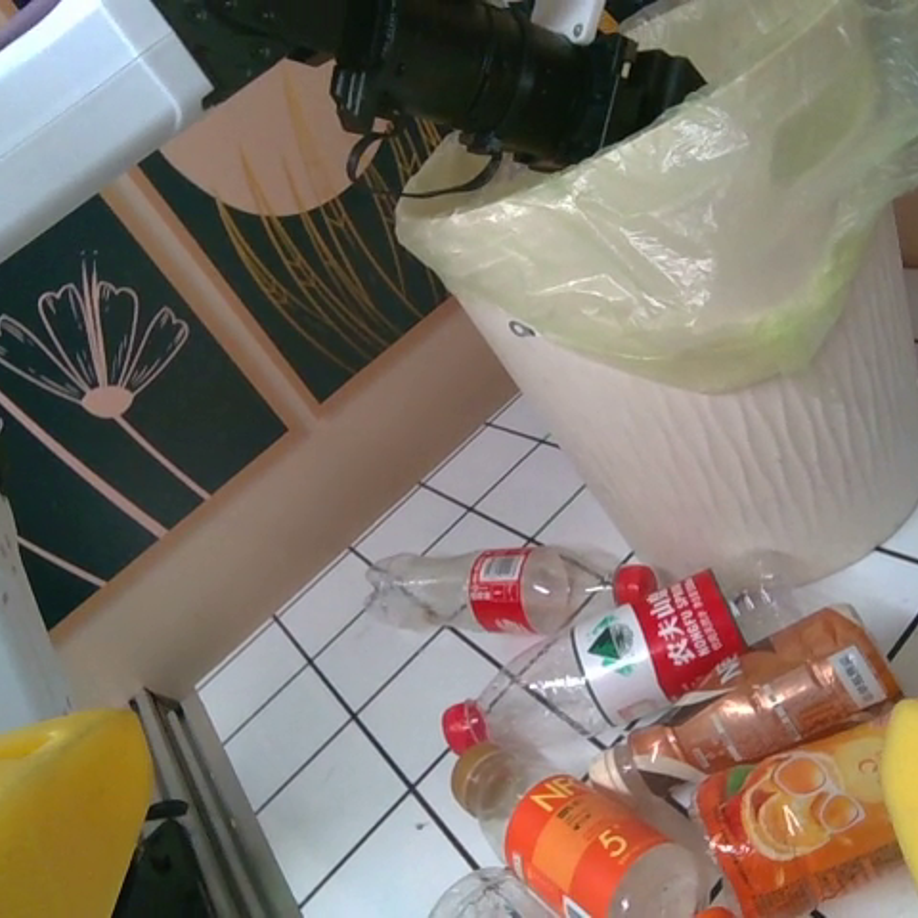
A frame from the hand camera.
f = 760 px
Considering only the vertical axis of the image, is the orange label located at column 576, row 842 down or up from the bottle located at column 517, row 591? down
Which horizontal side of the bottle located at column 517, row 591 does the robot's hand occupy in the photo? left
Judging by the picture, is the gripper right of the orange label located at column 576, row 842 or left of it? left
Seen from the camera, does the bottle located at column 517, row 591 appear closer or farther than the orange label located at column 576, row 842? farther
